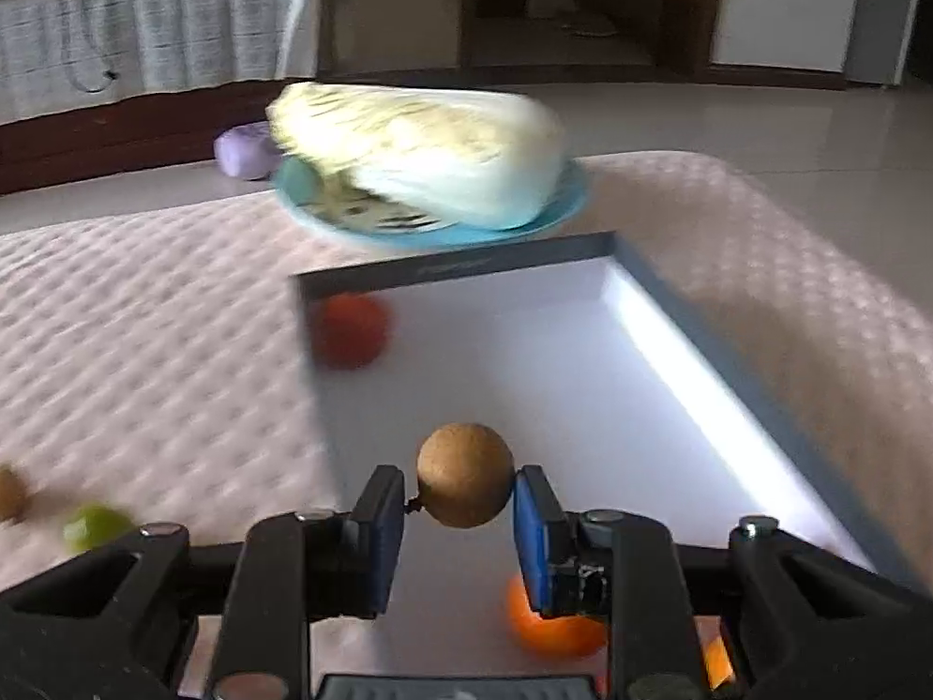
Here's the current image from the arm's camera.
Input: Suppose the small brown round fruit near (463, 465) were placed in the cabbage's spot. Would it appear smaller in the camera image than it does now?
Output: yes
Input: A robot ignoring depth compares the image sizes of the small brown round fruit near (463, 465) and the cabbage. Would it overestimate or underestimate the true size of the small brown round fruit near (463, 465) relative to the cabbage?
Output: overestimate
